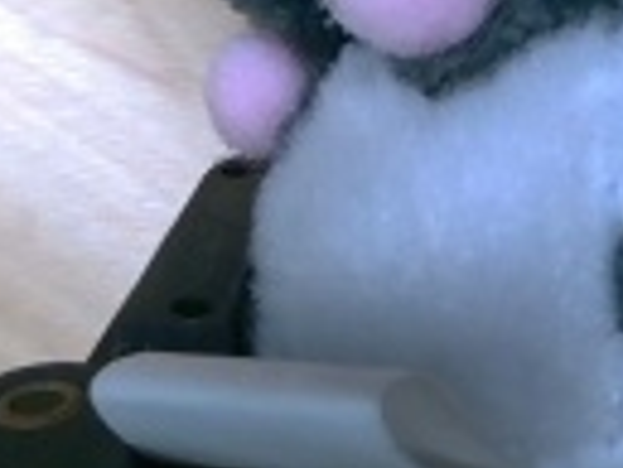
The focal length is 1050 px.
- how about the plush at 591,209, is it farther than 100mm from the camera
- Nope.
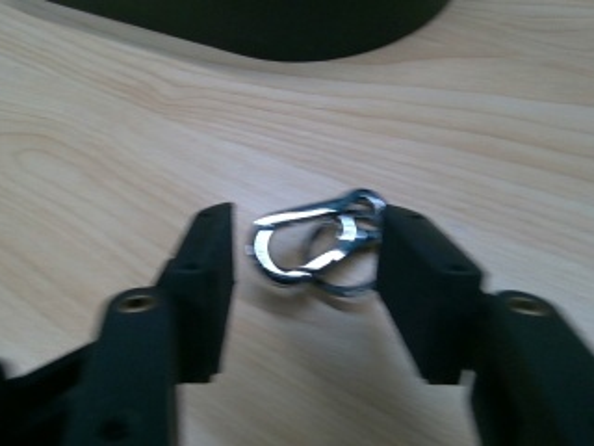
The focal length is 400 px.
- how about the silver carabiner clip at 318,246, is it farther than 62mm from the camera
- Yep.
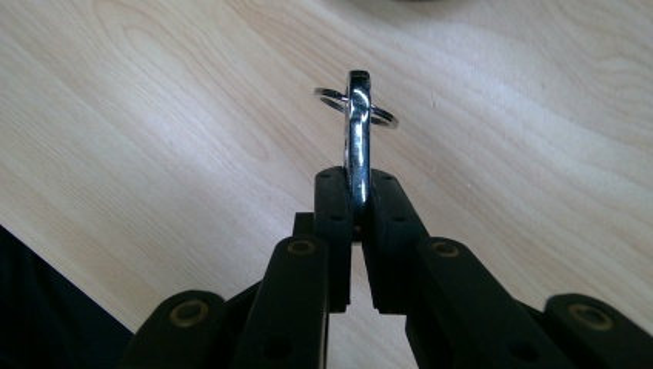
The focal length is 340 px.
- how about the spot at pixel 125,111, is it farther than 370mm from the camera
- Nope.
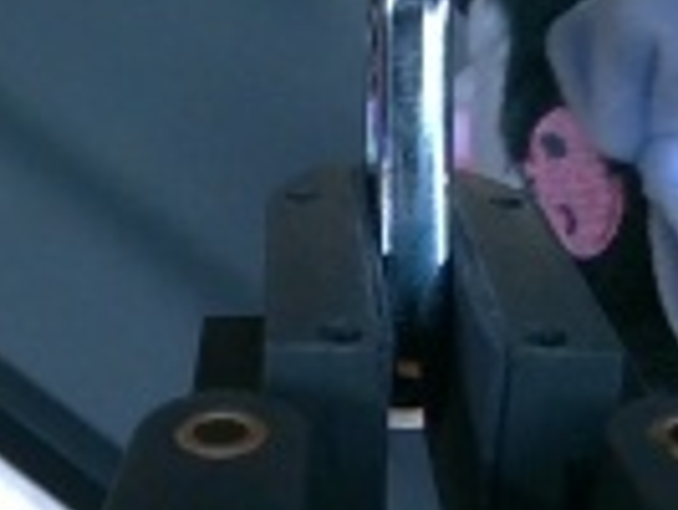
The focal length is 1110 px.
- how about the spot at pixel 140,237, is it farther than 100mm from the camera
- Yep.
